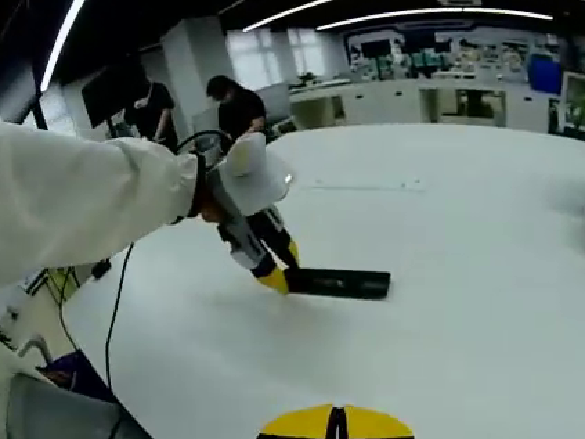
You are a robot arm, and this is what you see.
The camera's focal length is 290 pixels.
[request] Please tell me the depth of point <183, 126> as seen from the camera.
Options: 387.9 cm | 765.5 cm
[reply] 387.9 cm
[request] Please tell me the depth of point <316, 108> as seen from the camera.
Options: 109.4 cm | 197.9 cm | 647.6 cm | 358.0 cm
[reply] 358.0 cm
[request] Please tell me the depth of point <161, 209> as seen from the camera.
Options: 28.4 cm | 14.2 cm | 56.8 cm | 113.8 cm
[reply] 28.4 cm
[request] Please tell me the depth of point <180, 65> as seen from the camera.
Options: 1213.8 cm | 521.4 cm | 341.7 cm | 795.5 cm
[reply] 341.7 cm
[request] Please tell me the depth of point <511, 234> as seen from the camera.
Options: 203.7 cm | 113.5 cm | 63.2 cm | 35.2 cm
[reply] 35.2 cm
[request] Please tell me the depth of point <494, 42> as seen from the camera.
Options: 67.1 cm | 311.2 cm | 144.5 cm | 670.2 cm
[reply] 311.2 cm
